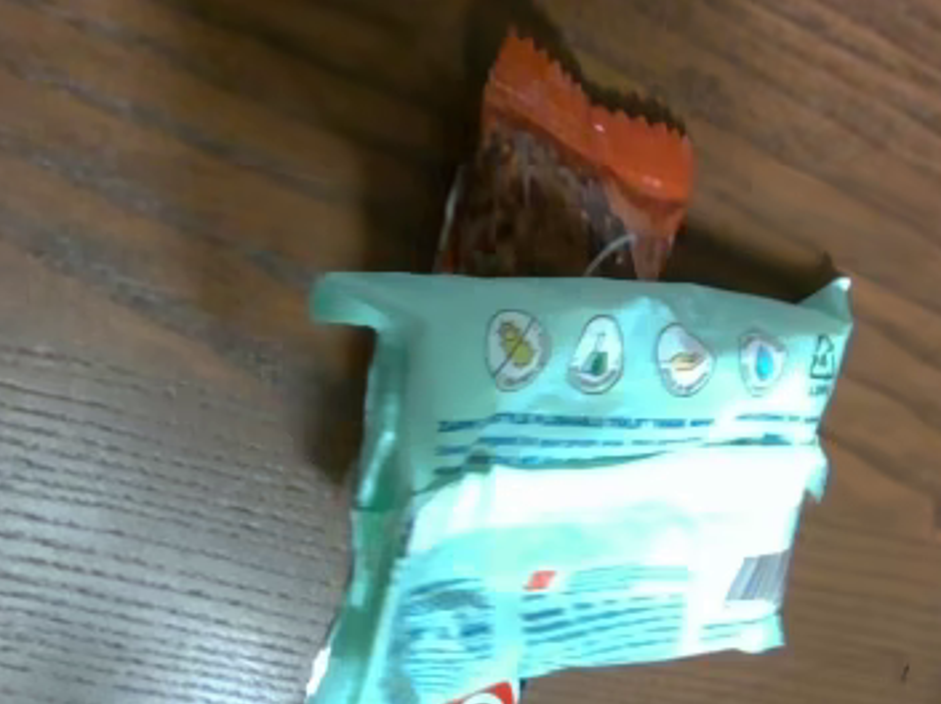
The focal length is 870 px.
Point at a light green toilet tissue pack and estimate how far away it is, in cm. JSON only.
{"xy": [590, 465], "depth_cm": 14.1}
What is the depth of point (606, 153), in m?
0.159
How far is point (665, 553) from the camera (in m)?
0.156
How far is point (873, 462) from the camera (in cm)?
20.5
